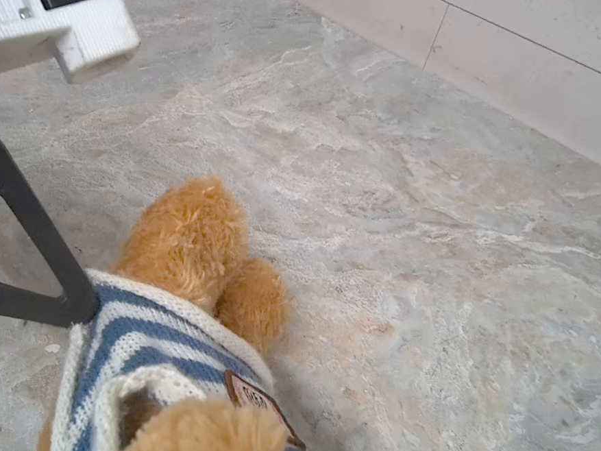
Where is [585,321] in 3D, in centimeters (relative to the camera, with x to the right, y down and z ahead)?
(23.6, 7.7, 40.8)

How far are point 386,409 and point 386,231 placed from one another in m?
0.166

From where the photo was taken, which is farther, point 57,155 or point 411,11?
point 411,11

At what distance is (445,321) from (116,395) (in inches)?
11.38

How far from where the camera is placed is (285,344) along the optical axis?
1.088 feet

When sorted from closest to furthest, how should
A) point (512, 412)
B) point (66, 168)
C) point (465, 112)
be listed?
point (512, 412)
point (66, 168)
point (465, 112)

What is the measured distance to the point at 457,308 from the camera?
389mm

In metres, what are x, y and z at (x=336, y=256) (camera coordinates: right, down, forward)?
(0.028, 0.027, 0.403)

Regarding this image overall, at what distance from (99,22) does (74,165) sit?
26.9cm

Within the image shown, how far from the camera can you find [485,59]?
2.126ft

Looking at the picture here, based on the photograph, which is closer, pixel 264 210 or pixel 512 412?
pixel 512 412

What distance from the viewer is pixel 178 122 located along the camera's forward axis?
1.601 ft

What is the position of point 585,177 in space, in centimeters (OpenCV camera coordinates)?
(31.6, -4.8, 56.0)

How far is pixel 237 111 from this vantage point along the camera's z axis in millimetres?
523

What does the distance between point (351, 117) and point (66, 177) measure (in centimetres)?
31.8

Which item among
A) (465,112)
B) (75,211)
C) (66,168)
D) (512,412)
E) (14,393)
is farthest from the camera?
(465,112)

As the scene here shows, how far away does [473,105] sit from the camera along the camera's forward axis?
628mm

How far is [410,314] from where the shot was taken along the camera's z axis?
0.375m

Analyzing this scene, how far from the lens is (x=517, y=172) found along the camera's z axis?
541 mm

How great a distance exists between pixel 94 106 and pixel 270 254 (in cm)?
25.7

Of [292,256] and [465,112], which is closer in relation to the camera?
[292,256]

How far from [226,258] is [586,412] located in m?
0.285

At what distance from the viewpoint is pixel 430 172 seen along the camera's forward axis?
0.512 metres
